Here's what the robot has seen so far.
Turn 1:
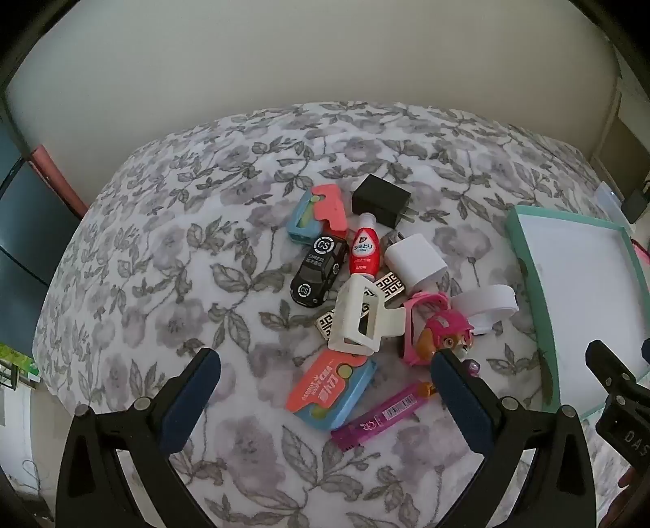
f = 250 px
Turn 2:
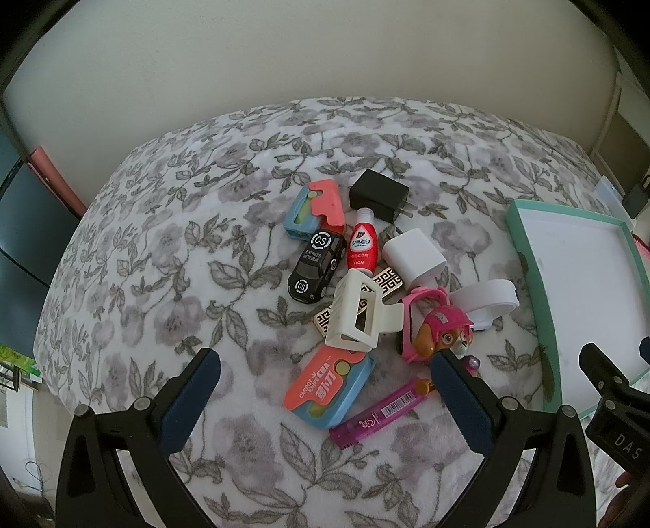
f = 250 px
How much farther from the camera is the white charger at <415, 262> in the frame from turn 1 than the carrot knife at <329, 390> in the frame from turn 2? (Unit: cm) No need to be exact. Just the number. 3
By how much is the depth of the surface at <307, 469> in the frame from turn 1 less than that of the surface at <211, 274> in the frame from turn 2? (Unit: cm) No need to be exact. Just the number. 9
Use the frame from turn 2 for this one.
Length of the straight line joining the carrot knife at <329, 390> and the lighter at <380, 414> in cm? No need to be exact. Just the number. 4
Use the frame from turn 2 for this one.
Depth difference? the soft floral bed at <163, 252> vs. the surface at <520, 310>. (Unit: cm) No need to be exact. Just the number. 10
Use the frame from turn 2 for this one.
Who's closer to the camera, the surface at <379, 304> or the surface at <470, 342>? surface at <470, 342>
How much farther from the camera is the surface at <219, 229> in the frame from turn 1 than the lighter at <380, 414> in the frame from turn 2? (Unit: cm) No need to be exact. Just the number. 12
